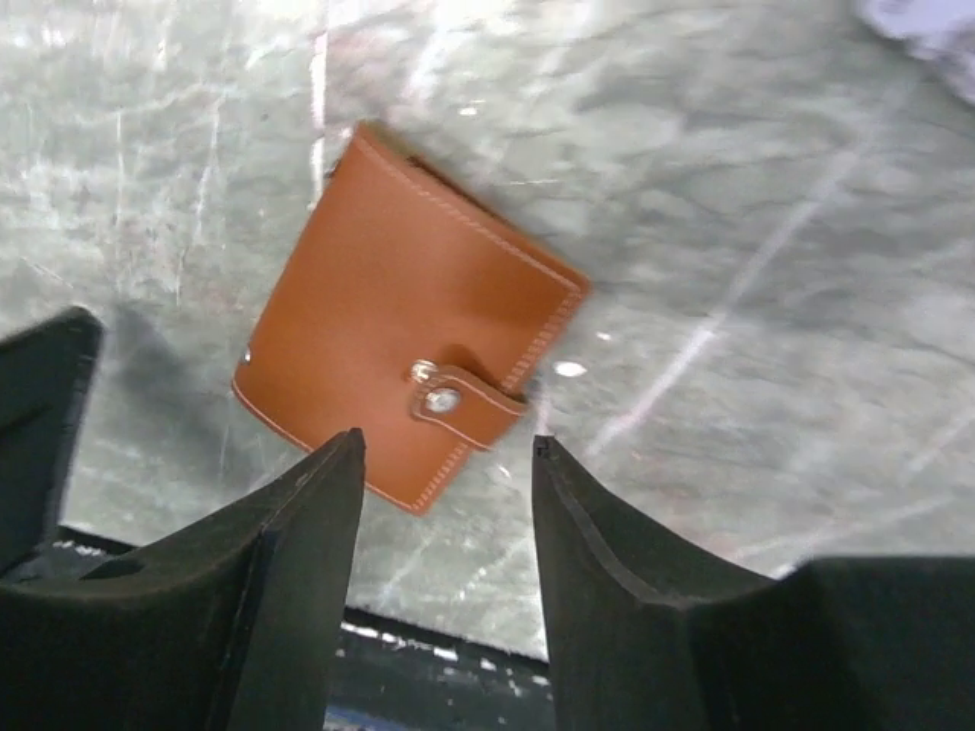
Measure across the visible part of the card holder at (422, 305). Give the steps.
Physical size ≈ 8.1 cm
Opposite edges: (291, 256), (523, 395)
Apparent size = √((523 − 291)² + (395 − 256)²) = 270 px
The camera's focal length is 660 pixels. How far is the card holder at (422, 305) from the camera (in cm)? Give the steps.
Distance = focal length × physical size ÷ apparent size = 660 × 8.1 ÷ 270 = 19.8 cm
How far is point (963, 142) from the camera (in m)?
0.158
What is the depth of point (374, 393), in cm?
21.1
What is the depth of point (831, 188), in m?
0.169
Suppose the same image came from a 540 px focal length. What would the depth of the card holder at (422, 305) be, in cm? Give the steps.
Distance = focal length × physical size ÷ apparent size = 540 × 8.1 ÷ 270 = 16.2 cm
